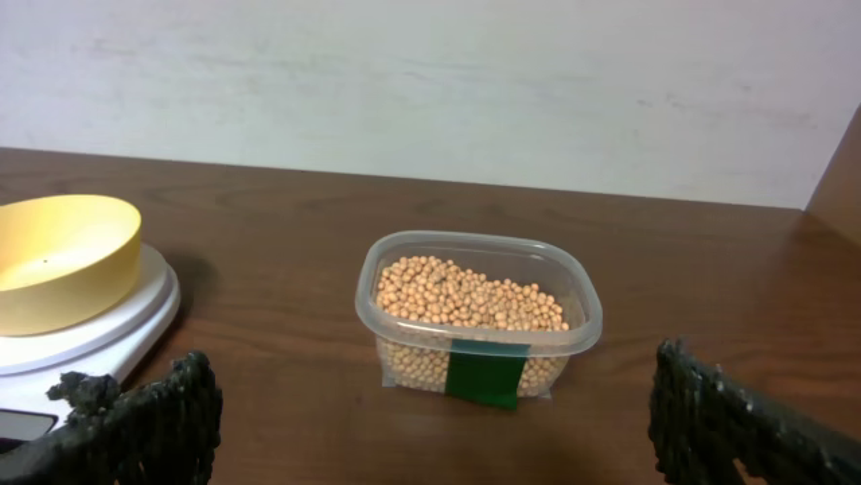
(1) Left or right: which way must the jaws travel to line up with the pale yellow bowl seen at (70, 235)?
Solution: left
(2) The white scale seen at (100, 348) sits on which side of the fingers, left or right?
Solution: left
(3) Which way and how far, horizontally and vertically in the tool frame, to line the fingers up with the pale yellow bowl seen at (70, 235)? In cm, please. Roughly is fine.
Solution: left: 27, down: 6
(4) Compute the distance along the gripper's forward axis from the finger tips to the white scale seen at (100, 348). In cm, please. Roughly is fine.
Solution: 15
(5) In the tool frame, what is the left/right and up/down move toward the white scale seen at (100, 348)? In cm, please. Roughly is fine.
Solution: left: 21, down: 11
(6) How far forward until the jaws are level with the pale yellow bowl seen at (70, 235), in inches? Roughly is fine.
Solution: 9
